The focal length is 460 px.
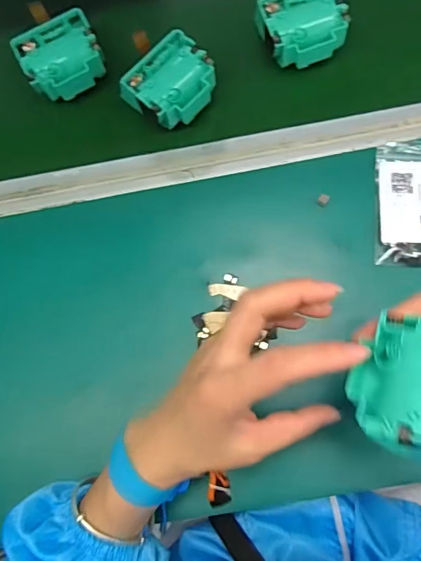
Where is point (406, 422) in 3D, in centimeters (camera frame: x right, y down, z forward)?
(10.1, 7.3, 22.6)

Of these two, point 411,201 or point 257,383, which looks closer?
point 257,383

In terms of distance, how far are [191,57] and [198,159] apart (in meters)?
0.089

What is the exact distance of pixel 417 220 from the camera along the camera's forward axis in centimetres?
40.8

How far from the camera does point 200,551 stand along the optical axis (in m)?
0.457

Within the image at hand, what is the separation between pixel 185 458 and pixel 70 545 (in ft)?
0.343

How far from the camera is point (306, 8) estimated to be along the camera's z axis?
43.8cm

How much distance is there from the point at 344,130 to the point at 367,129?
0.021 meters

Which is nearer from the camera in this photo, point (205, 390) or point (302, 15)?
point (205, 390)

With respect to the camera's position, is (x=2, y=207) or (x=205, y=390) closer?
(x=205, y=390)

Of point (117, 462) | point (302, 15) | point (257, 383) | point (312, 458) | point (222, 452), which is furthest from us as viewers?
point (302, 15)

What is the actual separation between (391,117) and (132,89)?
24.2 cm

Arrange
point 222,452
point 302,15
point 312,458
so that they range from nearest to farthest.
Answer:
point 222,452 → point 312,458 → point 302,15

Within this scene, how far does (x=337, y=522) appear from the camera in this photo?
43.8 centimetres

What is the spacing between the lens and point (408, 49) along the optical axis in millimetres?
506

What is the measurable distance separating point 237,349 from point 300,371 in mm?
41

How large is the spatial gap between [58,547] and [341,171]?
0.383 metres

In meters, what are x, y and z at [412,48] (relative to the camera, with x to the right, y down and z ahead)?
(0.217, -0.247, 0.505)

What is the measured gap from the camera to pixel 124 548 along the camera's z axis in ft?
1.024

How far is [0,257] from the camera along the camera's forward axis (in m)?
0.496

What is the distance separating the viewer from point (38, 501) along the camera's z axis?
0.328 meters

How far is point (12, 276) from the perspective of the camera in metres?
0.509

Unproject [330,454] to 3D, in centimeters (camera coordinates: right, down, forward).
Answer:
(10.7, 15.5, 39.0)
